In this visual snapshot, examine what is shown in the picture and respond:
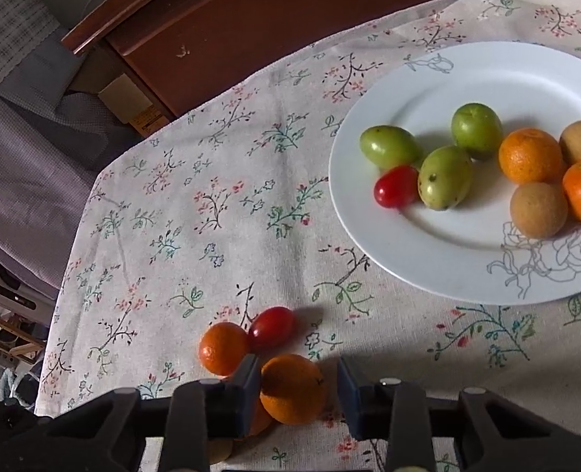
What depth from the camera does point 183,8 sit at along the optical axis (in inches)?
12.51

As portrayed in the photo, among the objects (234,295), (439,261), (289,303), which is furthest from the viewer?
(234,295)

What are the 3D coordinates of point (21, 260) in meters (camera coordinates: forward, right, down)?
(0.581, -0.485, 0.032)

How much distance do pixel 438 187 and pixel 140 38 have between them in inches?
12.92

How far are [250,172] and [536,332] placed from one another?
0.229m

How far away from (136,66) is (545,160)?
386mm

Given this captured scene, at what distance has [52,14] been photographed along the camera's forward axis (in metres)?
0.564

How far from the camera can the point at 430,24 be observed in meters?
0.309

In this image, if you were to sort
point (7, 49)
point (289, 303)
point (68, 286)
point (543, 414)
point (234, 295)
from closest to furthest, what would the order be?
point (543, 414), point (289, 303), point (234, 295), point (68, 286), point (7, 49)

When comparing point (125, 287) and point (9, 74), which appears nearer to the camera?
point (125, 287)

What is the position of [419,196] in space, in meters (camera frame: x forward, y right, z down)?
(0.207, 0.071, -0.023)

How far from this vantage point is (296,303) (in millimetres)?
217

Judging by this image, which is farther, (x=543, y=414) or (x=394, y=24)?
(x=394, y=24)

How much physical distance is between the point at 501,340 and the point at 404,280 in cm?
5.5

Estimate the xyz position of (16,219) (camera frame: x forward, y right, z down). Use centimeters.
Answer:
(55.3, -47.4, -4.0)

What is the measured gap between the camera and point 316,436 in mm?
167

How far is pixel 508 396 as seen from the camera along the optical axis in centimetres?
13.6

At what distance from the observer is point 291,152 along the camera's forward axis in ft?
0.963

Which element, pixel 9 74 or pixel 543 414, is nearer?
pixel 543 414

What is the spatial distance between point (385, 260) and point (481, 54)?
0.181 metres

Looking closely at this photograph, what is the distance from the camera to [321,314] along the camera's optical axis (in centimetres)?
20.6

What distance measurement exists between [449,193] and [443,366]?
0.274 feet

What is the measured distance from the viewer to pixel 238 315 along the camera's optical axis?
0.760 ft
